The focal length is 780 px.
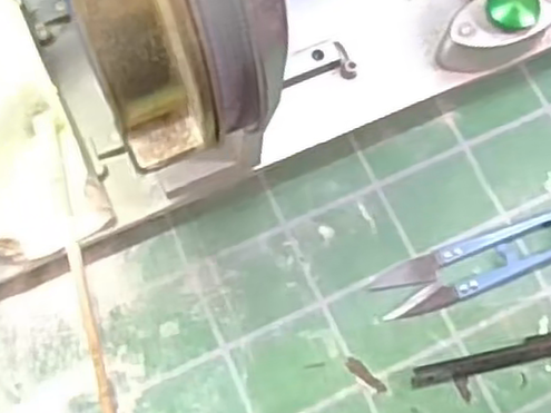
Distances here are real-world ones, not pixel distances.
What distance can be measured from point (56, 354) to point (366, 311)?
0.14 m

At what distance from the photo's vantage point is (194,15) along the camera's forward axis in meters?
0.19

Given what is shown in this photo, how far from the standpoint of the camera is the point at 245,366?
34.6 centimetres

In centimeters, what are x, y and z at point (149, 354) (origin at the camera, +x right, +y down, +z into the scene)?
(-5.5, 6.4, 34.5)

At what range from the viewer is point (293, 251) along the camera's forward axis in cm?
36.1

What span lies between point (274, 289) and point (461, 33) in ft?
0.47

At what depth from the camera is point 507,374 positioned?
1.146 feet

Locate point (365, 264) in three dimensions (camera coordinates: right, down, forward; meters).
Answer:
(0.041, 0.026, 0.361)

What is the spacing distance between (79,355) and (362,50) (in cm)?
18.9

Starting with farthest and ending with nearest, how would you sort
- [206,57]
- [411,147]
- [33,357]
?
[411,147], [33,357], [206,57]

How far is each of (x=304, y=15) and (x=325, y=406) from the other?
0.585 feet

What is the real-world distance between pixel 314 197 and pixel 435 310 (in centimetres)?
7.4

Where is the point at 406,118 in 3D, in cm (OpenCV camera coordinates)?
(6.5, -4.4, 38.4)

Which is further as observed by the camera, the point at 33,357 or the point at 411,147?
the point at 411,147

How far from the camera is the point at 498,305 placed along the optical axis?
360mm

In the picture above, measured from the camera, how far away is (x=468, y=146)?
0.38 meters

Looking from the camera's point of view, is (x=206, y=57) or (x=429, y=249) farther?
(x=429, y=249)

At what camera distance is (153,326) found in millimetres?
348

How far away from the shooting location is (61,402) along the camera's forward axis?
33.7 cm

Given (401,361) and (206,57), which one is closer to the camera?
(206,57)

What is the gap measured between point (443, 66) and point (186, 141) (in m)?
0.18

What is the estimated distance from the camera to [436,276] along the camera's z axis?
36.0cm

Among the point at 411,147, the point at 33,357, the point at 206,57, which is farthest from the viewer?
the point at 411,147
